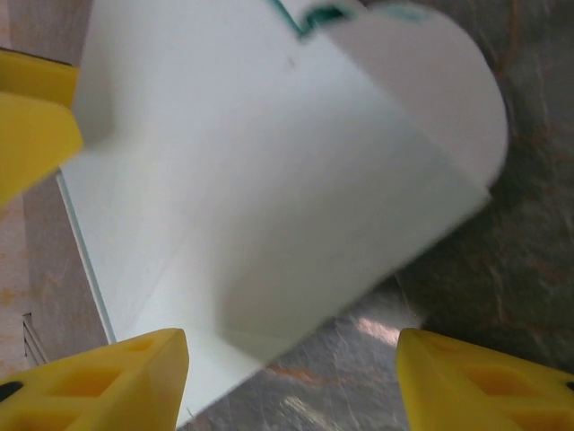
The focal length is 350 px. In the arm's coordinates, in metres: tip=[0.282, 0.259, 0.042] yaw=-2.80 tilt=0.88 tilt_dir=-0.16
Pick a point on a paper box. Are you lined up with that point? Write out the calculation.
Paper box: at (269, 180)
Going straight down, the gripper lands at: (349, 319)
Error right in the image ≈ 0.001 m
Error up in the image ≈ 0.043 m
Image right, in the arm's axes = (cos(yaw), sin(yaw)) = (cos(-2.80), sin(-2.80)) = (-0.942, -0.335)
Image up, in the arm's axes = (-sin(yaw), cos(yaw)) = (0.335, -0.942)
Move = error right × image right + error up × image up = 0.001 × (-0.942, -0.335) + 0.043 × (0.335, -0.942) = (0.013, -0.041) m
New position = tip + move = (0.282, 0.259) + (0.013, -0.041) = (0.295, 0.218) m
Length of the move = √(0.013² + (-0.041)²) = 0.043 m
Lined up (within 0.02 m)? 0.043 ≥ 0.02, so no
